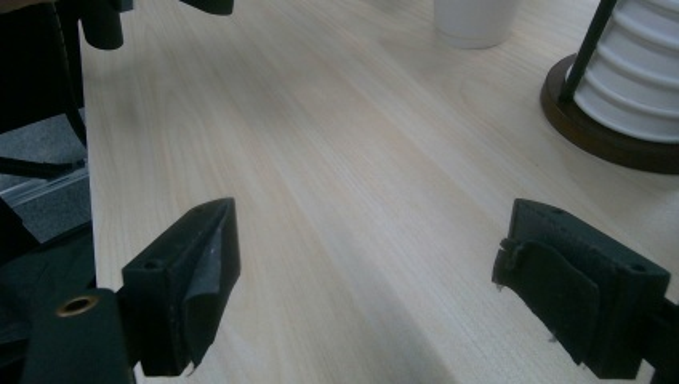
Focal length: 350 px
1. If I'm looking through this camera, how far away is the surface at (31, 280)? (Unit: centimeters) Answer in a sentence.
The z-distance from the camera to the surface at (31, 280) is 28 centimeters.
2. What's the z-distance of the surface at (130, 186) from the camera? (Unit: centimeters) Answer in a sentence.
The surface at (130, 186) appears at a camera distance of 22 centimeters.
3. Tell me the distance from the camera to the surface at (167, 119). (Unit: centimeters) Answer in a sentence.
Along the camera's viewing axis, the surface at (167, 119) is 25 centimeters out.
